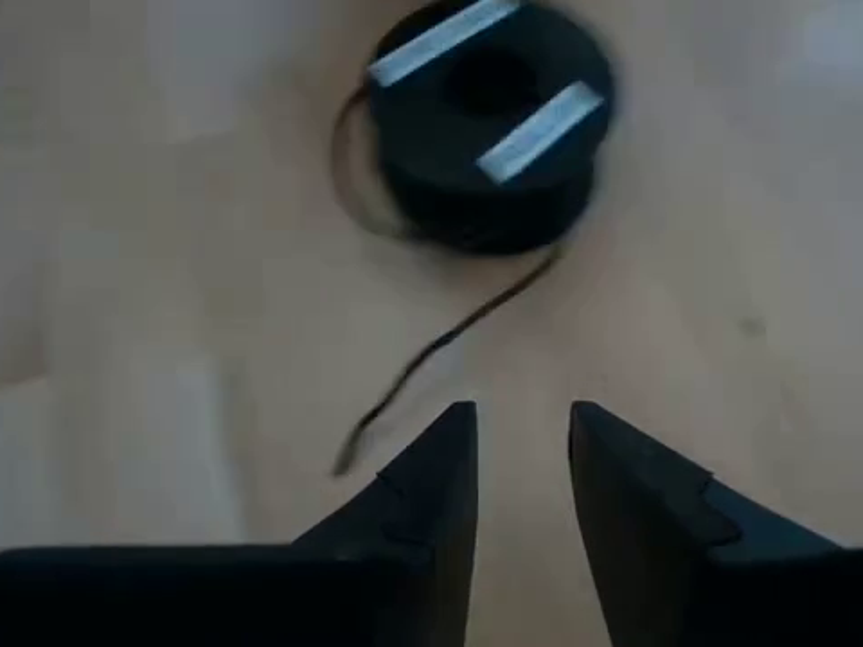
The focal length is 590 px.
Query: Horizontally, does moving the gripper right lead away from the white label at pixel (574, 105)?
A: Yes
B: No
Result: B: No
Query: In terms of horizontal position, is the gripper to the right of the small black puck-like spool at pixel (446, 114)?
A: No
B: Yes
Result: B: Yes
